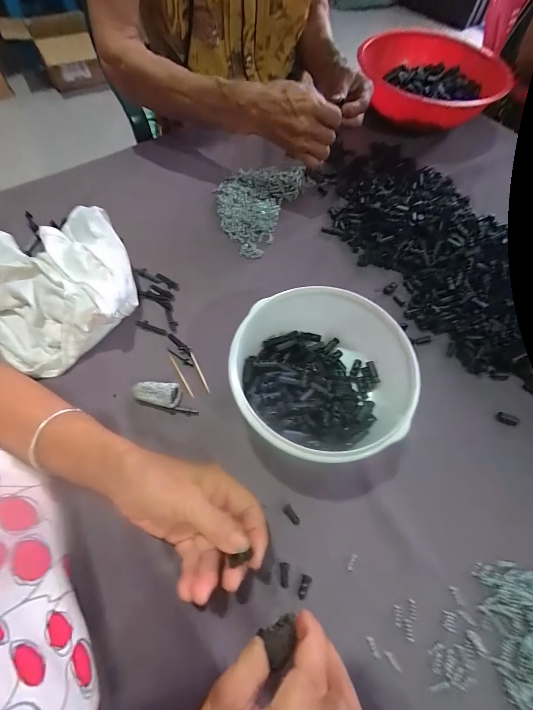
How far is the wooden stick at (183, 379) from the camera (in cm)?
33.5
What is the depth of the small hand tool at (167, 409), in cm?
31.5
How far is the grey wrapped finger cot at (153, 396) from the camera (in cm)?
31.6
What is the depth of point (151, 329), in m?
0.35
